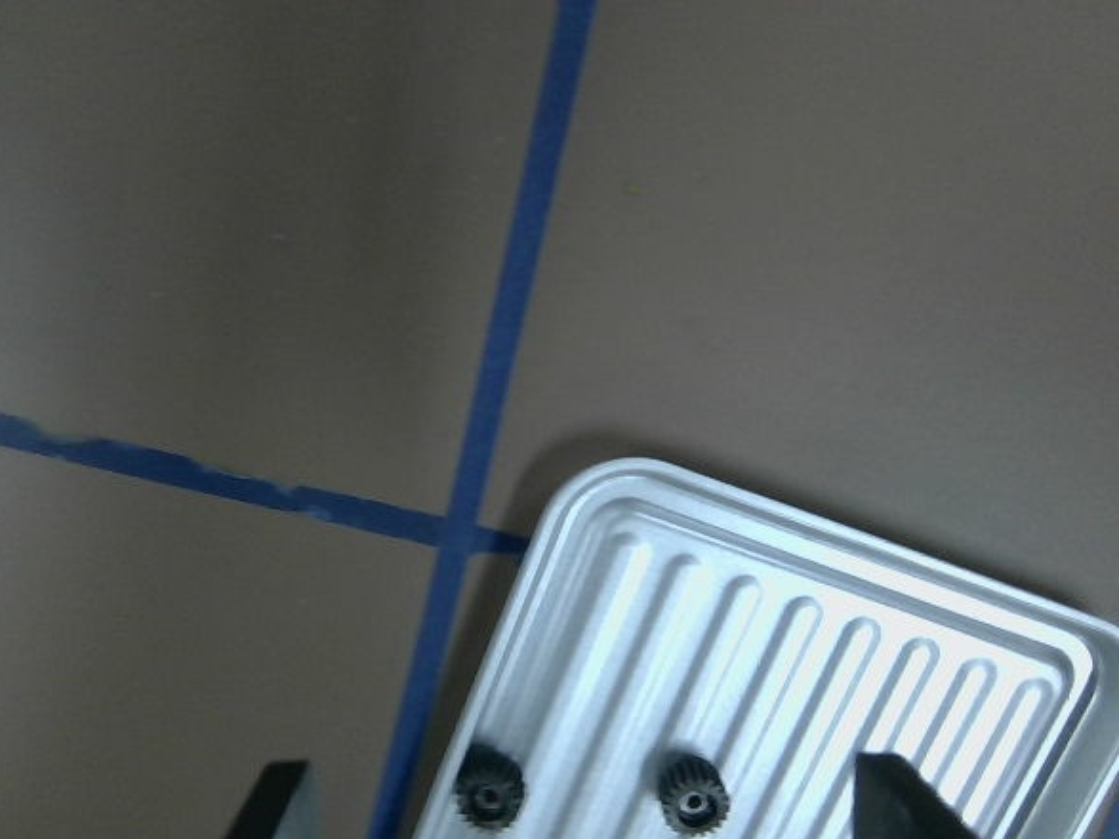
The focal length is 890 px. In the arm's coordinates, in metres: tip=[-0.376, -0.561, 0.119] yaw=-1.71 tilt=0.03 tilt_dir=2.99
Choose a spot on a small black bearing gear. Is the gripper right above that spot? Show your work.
Small black bearing gear: pixel (490, 790)
Going straight down, the gripper lands at: (552, 592)
Offset right in the image ~ -0.021 m
Offset up in the image ~ -0.065 m
Image right, in the arm's axes = (cos(yaw), sin(yaw)) = (cos(-1.71), sin(-1.71)) = (-0.139, -0.990)
Image up, in the arm's axes = (-sin(yaw), cos(yaw)) = (0.990, -0.139)
Move = offset right * image right + offset up * image up = -0.021 * (-0.139, -0.990) + (-0.065) * (0.990, -0.139) = (-0.061, 0.030) m
Target = tip + move = (-0.376, -0.561) + (-0.061, 0.030) = (-0.437, -0.531) m
Length of the move = sqrt((-0.061)**2 + 0.030**2) = 0.068 m
Lined up (within 0.02 m)? 0.068 >= 0.02, so no
